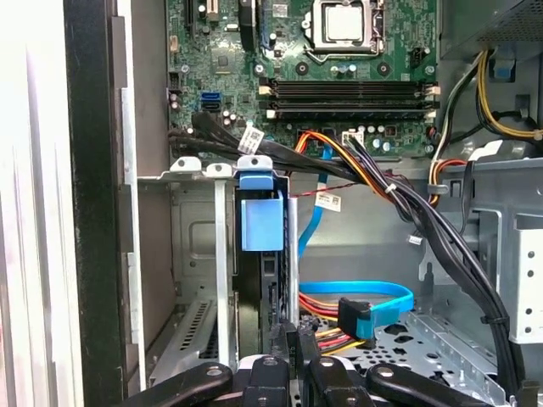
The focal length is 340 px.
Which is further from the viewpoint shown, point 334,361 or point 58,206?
point 58,206

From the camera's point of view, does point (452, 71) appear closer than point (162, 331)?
No

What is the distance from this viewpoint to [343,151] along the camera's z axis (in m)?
0.261

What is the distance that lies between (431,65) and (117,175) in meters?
0.292

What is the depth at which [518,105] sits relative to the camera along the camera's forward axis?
0.322 m

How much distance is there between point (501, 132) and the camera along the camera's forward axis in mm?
279

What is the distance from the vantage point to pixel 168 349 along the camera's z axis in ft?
0.723

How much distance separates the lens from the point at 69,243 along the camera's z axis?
1.055ft

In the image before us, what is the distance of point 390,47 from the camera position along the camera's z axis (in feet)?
1.001

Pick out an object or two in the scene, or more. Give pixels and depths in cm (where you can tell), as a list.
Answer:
- disk (262, 221): 16.9 cm
- blue data cable (358, 287)

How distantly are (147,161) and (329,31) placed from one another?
196 mm

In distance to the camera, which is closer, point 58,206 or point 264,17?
point 264,17

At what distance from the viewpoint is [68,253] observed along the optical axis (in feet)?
1.059

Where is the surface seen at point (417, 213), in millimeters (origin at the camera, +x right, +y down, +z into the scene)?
(111, 4, 252)

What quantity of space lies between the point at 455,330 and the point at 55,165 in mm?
391

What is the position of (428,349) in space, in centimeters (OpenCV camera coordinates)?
(11.9, 10.7, 25.1)

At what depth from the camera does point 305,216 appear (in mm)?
296

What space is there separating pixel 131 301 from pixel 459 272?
0.193 metres
